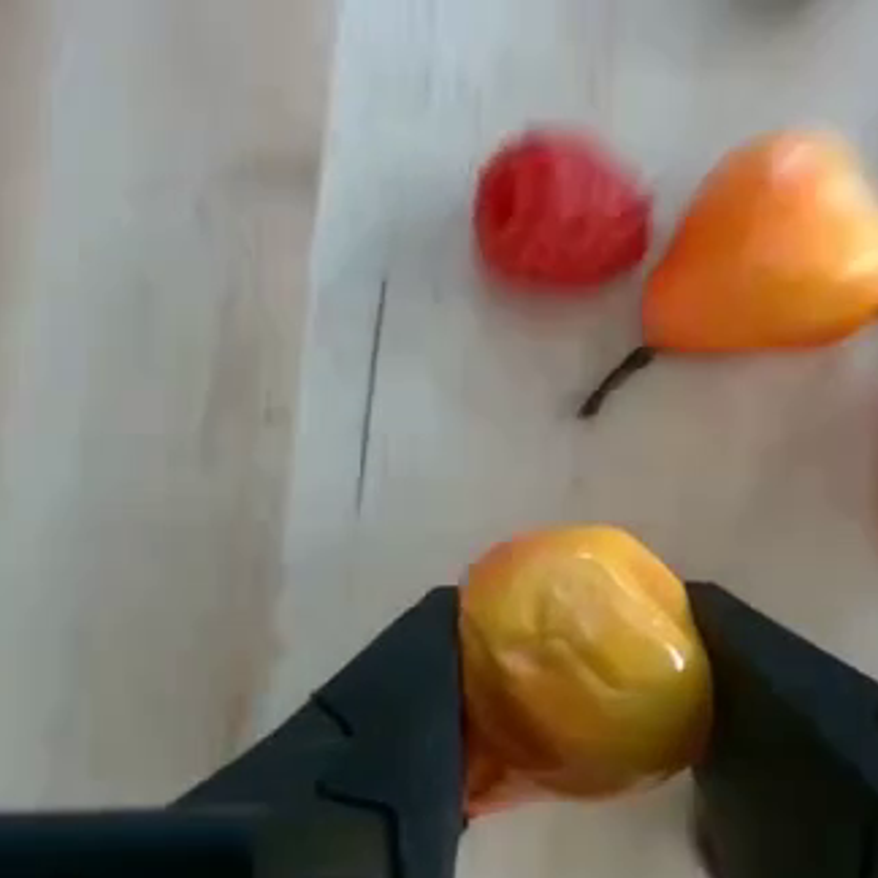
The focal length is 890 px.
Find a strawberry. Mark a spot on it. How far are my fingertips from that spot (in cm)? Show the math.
Where the fingertips would meet: pixel (593, 633), depth ≈ 10.9 cm
Strawberry: pixel (562, 204), depth ≈ 12.3 cm
Ahead = object depth − fingertip depth = 12.3 − 10.9 = 1.4 cm
Right of the fingertips ≈ -0.3 cm
Down from the fingertips ≈ -5.7 cm
Total distance = √(ahead² + right² + down²) = √(1.4² + (-0.3)² + (-5.7)²) = 5.9 cm
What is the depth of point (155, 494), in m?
0.132
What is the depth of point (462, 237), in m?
0.141
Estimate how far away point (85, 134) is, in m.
0.137
